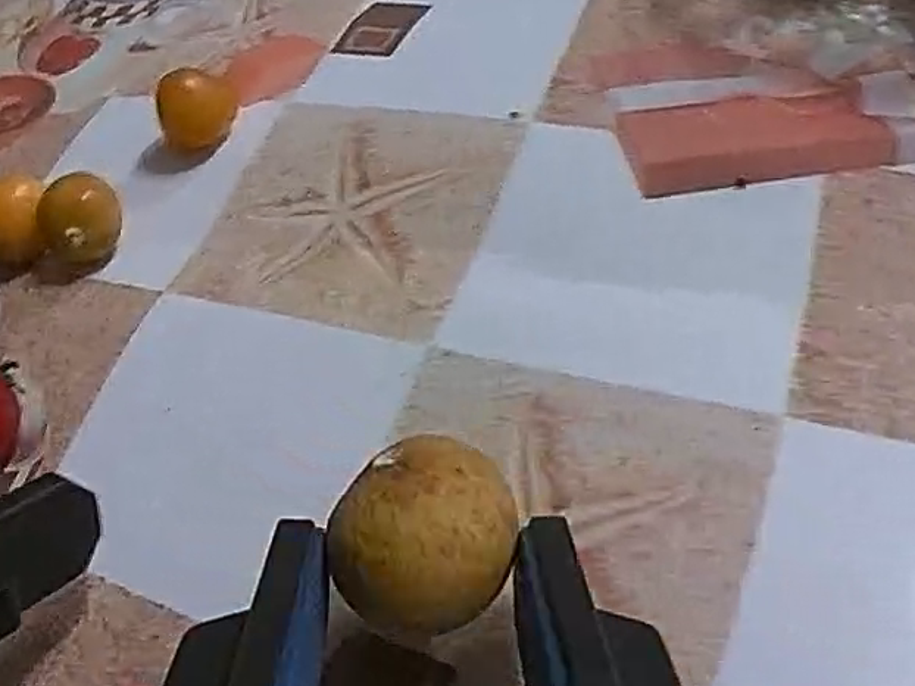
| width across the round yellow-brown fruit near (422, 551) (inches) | 1.0 |
